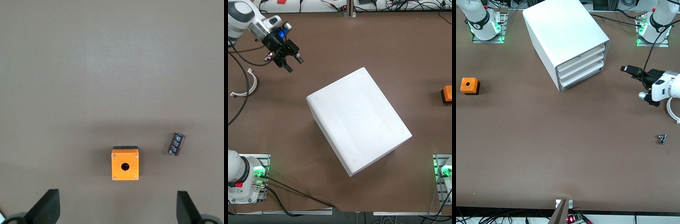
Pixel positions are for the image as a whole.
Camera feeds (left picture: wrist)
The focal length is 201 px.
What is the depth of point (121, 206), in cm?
62.3
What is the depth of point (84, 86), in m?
0.549
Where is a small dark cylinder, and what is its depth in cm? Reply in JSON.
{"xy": [176, 144], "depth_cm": 56.6}
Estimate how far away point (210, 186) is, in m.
0.616
